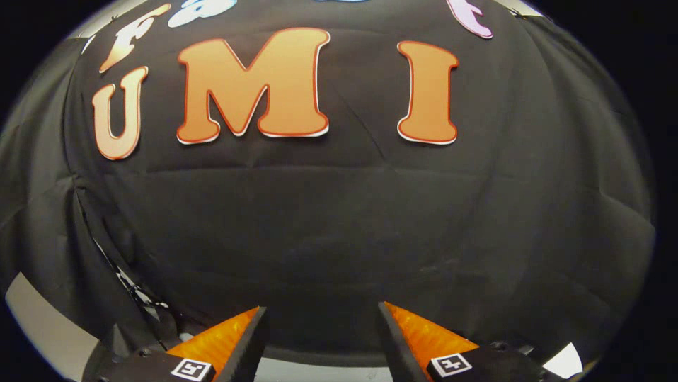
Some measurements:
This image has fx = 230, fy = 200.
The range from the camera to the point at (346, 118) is 19.8 inches.
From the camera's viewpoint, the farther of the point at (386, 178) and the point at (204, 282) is the point at (204, 282).
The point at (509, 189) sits 22.0 inches from the camera.
